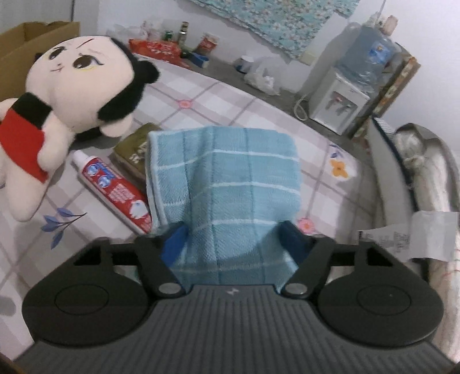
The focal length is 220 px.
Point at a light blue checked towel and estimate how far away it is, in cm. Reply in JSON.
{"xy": [226, 178], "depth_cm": 14.1}
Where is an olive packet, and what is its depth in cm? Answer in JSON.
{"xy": [134, 150], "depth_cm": 17.3}
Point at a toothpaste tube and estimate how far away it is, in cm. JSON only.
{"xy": [114, 189], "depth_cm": 15.5}
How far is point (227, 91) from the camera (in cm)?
32.2
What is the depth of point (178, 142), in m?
0.15
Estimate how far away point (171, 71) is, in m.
0.32
